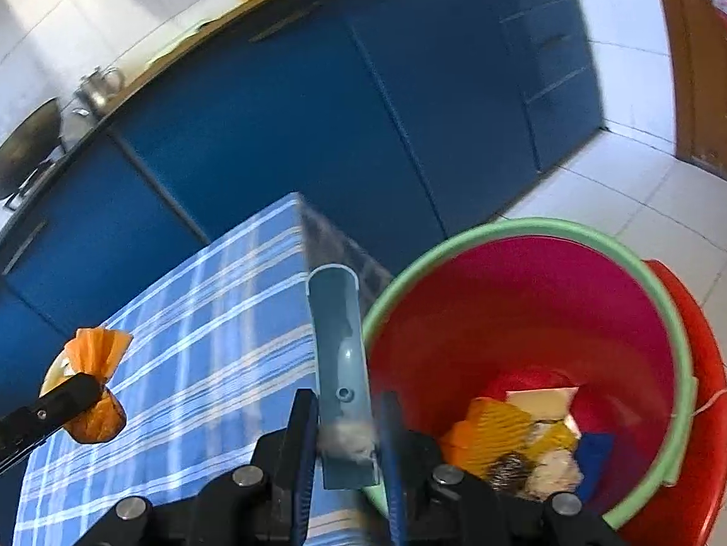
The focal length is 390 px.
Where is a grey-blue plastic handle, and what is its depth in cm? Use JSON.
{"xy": [341, 365], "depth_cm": 12.5}
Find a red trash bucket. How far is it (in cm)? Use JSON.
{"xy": [526, 288], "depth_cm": 32.2}
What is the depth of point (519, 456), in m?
0.34
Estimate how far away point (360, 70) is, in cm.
66.6
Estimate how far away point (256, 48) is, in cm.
56.7
